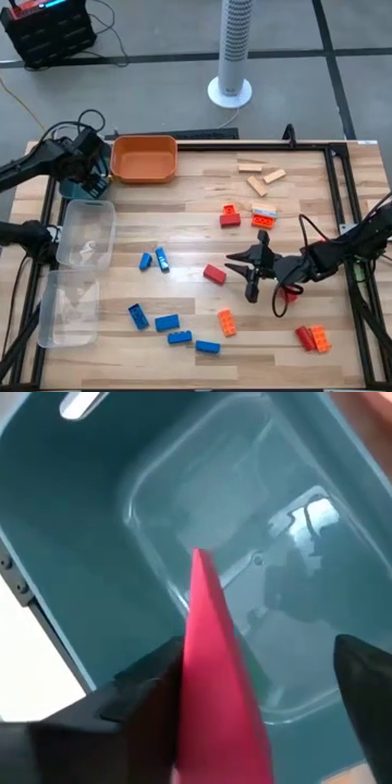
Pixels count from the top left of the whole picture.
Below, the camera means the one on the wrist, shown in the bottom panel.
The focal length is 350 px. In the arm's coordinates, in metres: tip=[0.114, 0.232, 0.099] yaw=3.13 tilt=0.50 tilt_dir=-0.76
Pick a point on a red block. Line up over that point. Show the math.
Red block: pixel (205, 643)
Spot straight below the gripper: (260, 652)
Error right in the image ≈ -0.006 m
Error up in the image ≈ 0.006 m
Image right, in the arm's axes = (cos(yaw), sin(yaw)) = (cos(3.13), sin(3.13)) = (-1.000, 0.012)
Image up, in the arm's axes = (-sin(yaw), cos(yaw)) = (-0.012, -1.000)
Move = error right * image right + error up * image up = -0.006 * (-1.000, 0.012) + 0.006 * (-0.012, -1.000) = (0.006, -0.006) m
New position = tip + move = (0.114, 0.232) + (0.006, -0.006) = (0.120, 0.226) m
Distance to move = sqrt(0.006^2 + (-0.006)^2) = 0.008 m
Already lined up (within 0.02 m)? 0.008 < 0.02, so yes
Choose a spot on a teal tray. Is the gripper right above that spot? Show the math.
Teal tray: pixel (42, 523)
Spot straight below the gripper: (260, 652)
Error right in the image ≈ -0.115 m
Error up in the image ≈ 0.051 m
Image right, in the arm's axes = (cos(yaw), sin(yaw)) = (cos(3.13), sin(3.13)) = (-1.000, 0.012)
Image up, in the arm's axes = (-sin(yaw), cos(yaw)) = (-0.012, -1.000)
Move = error right * image right + error up * image up = -0.115 * (-1.000, 0.012) + 0.051 * (-0.012, -1.000) = (0.114, -0.052) m
New position = tip + move = (0.114, 0.232) + (0.114, -0.052) = (0.228, 0.180) m
Distance to move = sqrt(0.114^2 + (-0.052)^2) = 0.125 m
Lined up (within 0.02 m)? 0.125 >= 0.02, so no
